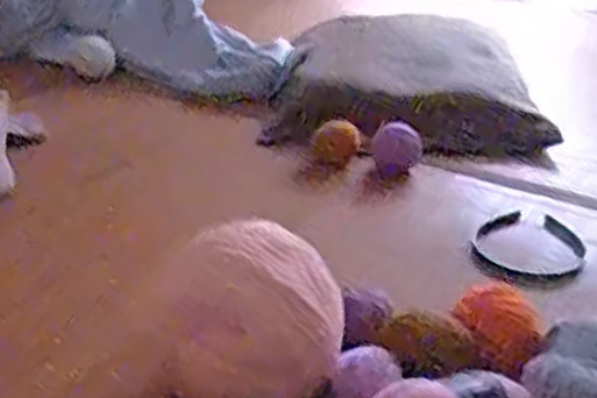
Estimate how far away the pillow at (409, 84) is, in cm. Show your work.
Edges: (262, 128), (562, 141)
Physical size ≈ 43.2 cm
Apparent size = √((562 - 262)² + (141 - 128)²) = 300 px
Focal length ≈ 840 px
Distance = focal length × physical size / apparent size = 840 × 43.2 / 300 = 121.0 cm
